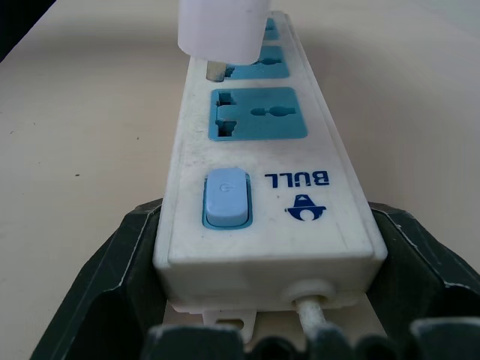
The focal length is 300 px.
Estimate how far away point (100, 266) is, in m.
0.060
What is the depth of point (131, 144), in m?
0.155
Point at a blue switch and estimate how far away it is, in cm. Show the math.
Location: (226, 187)
Edge pixels: (205, 197), (247, 197)
Apparent span = 247 - 205 = 42 px
Physical span ~ 1.0 cm
Depth = focal length * physical span / apparent span = 300 * 1.0 / 42 = 7.1 cm
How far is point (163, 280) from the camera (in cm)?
6.9
